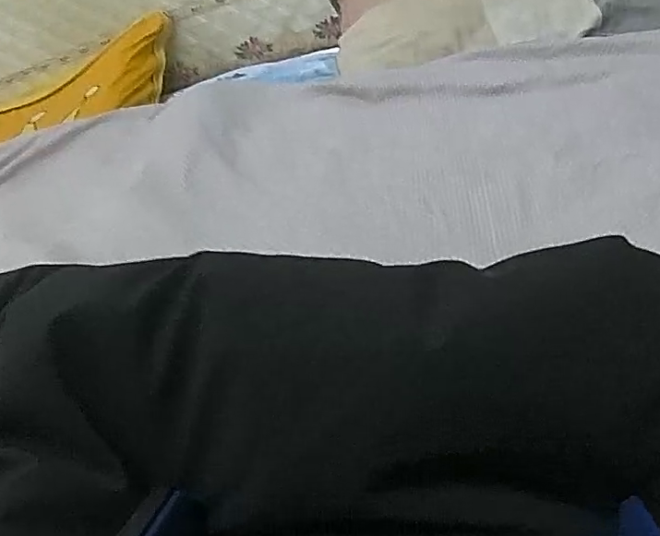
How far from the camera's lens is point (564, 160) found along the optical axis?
446mm

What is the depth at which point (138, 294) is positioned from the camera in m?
0.132

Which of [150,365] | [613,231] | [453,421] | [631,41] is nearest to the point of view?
[453,421]

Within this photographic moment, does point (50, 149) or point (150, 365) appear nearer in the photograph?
point (150, 365)

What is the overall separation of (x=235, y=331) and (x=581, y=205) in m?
0.344

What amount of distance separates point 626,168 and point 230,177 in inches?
14.63

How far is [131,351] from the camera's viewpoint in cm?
12.3

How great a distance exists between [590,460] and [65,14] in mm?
1306

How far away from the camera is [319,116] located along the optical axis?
2.081 ft

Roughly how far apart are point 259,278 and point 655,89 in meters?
0.544

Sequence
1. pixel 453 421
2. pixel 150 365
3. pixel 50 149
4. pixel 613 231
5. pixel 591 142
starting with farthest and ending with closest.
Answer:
pixel 50 149
pixel 591 142
pixel 613 231
pixel 150 365
pixel 453 421

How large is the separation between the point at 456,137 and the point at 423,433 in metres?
0.459

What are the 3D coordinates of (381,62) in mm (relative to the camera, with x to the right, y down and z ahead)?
(67, -295, 773)

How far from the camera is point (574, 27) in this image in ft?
2.298

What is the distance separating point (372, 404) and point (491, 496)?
0.097 ft

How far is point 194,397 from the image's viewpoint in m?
0.117

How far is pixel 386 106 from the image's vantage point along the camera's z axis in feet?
2.035

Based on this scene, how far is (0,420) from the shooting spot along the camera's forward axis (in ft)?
0.380

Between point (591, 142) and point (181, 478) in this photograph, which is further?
point (591, 142)

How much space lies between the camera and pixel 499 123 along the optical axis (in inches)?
20.77

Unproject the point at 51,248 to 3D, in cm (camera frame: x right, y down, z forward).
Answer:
(-29.5, -2.8, 55.1)

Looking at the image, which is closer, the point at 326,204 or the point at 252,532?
the point at 252,532

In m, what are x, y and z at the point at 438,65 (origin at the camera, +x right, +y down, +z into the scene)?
(0.132, -0.263, 0.687)
